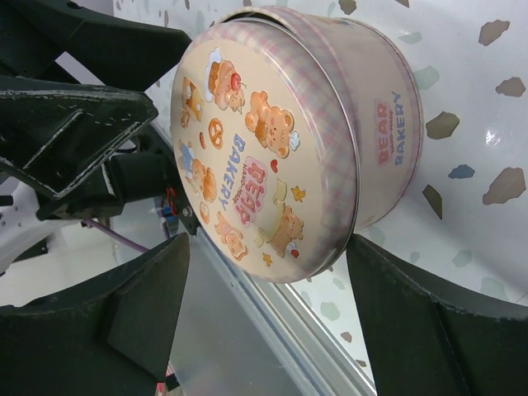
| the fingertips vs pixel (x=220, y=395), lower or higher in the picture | higher |
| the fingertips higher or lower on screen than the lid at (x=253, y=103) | lower |
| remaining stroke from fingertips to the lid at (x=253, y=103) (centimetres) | 4 |
